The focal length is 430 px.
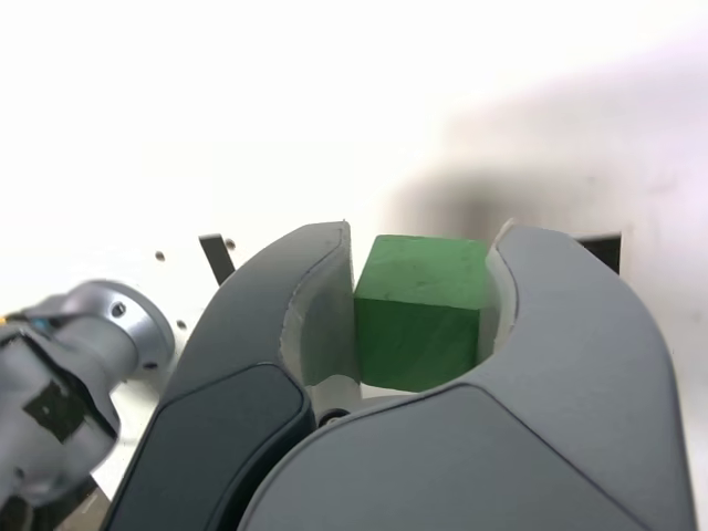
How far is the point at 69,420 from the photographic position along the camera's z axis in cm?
29.9

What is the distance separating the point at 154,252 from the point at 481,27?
0.915 ft

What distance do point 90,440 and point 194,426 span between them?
31.2 centimetres

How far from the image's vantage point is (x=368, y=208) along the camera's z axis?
291 millimetres

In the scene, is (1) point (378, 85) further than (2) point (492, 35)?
Yes

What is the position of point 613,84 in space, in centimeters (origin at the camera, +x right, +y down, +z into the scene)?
(14.1, -9.8, 23.0)

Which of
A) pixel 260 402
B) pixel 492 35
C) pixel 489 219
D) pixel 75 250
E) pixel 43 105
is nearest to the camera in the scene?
pixel 260 402

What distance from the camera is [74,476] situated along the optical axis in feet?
0.989

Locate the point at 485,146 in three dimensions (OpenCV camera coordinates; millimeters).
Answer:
(80, -72, 258)

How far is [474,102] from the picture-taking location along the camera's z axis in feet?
0.811

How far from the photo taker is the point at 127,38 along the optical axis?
0.266m

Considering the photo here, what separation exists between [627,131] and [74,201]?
0.383m

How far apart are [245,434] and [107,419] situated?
32.6 cm

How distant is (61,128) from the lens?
30.5cm

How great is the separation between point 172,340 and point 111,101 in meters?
0.200

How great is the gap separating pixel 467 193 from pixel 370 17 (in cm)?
11.7

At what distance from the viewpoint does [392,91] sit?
25.3 cm

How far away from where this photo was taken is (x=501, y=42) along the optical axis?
0.230m

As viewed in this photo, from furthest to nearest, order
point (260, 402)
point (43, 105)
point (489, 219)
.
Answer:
1. point (43, 105)
2. point (489, 219)
3. point (260, 402)

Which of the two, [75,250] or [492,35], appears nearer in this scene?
[492,35]

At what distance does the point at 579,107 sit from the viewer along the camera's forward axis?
0.238m

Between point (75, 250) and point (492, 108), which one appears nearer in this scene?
point (492, 108)

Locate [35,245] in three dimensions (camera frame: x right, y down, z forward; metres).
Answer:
(-0.266, -0.018, 0.362)
